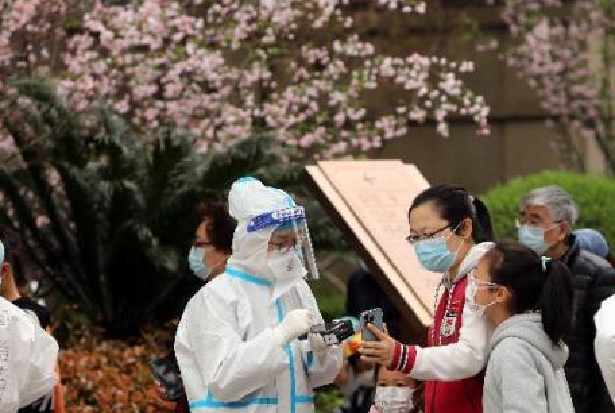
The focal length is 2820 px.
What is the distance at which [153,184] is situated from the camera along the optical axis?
66.2 feet

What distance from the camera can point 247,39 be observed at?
926 inches

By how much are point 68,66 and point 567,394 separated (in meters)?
12.3

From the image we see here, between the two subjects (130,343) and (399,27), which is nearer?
(130,343)

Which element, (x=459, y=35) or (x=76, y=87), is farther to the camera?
(x=459, y=35)

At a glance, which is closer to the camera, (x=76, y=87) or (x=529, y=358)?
(x=529, y=358)

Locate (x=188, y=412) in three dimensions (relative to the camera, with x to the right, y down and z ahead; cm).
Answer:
(-50, 86, 1181)

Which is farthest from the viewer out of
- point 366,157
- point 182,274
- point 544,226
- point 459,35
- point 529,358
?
point 459,35

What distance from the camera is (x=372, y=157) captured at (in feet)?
93.9

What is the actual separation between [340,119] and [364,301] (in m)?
4.05

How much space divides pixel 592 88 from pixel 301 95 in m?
7.25

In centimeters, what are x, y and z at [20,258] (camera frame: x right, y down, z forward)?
(-211, 38, 2083)

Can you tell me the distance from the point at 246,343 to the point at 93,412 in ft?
21.5

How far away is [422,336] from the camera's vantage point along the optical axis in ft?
43.0

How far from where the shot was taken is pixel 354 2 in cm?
2888

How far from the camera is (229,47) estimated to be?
23.2m

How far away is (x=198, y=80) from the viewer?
21.9 m

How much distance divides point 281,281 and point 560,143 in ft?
65.8

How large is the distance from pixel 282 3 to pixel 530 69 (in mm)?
7622

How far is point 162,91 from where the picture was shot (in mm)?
23341

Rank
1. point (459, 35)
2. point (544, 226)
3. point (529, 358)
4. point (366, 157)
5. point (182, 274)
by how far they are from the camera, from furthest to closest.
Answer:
point (459, 35), point (366, 157), point (182, 274), point (544, 226), point (529, 358)

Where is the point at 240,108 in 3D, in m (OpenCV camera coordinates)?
(-0.55, -0.80, 23.06)

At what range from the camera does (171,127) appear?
20380 mm
